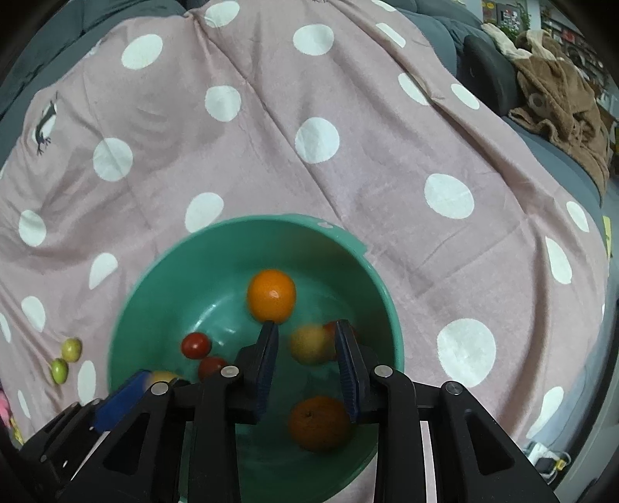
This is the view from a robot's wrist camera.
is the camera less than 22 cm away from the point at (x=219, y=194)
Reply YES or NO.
NO.
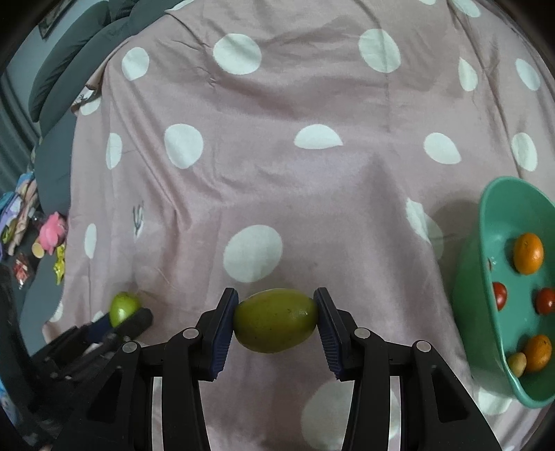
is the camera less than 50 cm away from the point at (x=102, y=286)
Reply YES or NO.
YES.
